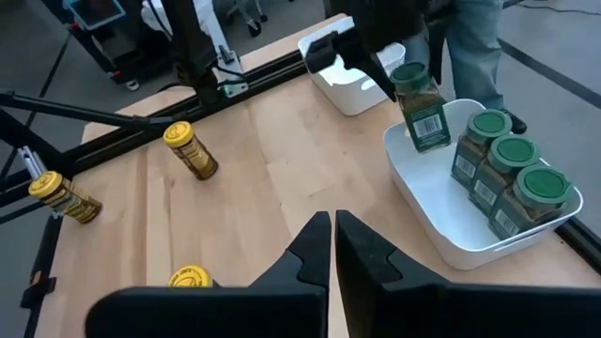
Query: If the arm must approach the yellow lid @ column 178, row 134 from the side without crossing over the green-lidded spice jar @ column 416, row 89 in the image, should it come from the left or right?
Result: left
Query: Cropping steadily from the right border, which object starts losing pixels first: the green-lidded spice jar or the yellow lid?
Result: the green-lidded spice jar
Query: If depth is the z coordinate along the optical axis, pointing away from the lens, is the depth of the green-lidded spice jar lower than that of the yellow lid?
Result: yes
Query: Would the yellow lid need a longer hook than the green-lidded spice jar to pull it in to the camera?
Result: yes
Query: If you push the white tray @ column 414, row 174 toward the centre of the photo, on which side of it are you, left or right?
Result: right
